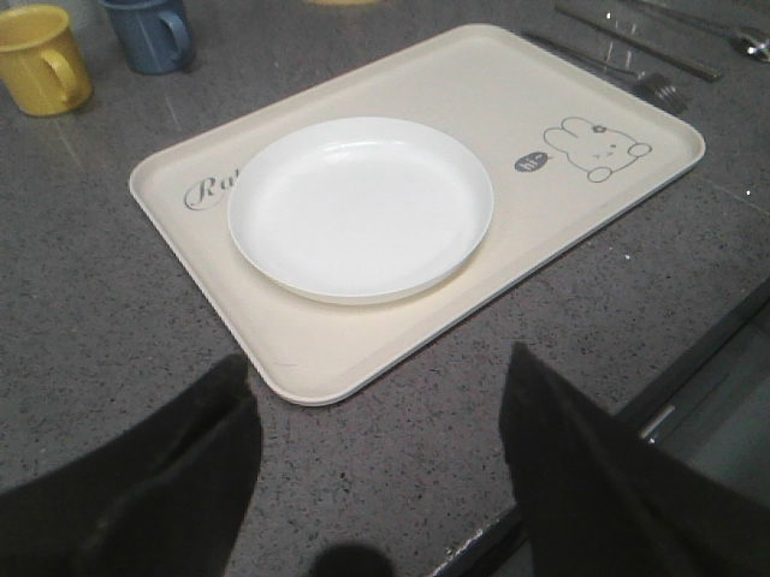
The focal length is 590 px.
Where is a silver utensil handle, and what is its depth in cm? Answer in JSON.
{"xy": [688, 65], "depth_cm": 53.7}
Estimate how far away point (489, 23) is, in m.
0.621
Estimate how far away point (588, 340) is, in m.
0.346
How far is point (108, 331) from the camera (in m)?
0.367
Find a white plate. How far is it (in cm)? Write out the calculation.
Position in the image: (356, 210)
Edges: (229, 210), (492, 210)
Size in pixels = 492 - 229 = 263 px
Physical size ≈ 18.1 cm
Distance from the camera = focal length · physical size / size in pixels = 590 · 18.1 / 263 = 40.6 cm
